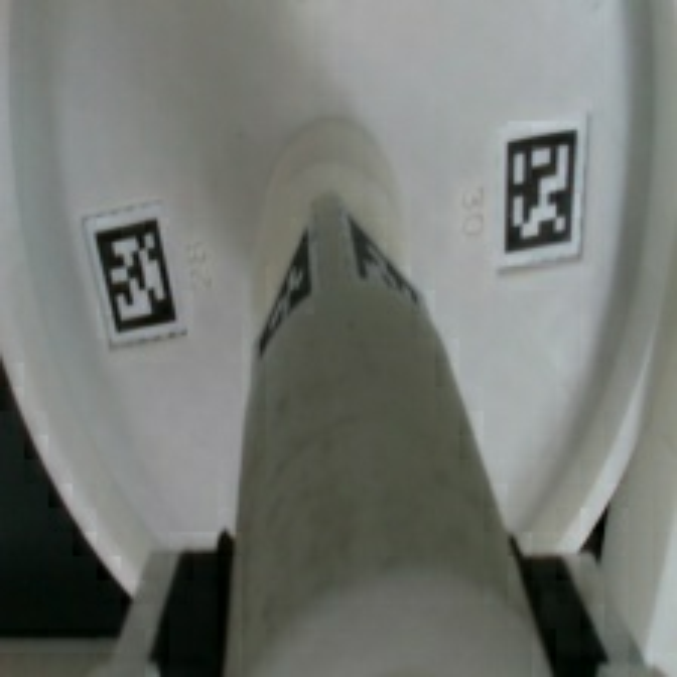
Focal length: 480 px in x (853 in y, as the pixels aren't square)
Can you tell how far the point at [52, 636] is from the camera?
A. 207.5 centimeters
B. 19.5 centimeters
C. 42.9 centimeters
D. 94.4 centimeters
B. 19.5 centimeters
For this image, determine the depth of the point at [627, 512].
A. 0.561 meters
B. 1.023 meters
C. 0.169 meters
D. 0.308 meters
C. 0.169 meters
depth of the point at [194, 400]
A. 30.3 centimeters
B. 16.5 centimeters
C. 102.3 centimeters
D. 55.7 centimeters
B. 16.5 centimeters
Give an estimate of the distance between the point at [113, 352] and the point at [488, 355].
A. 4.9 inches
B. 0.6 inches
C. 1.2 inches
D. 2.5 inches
A. 4.9 inches
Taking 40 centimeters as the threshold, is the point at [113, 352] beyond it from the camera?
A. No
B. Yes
A. No
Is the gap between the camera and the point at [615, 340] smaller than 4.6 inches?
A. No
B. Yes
A. No
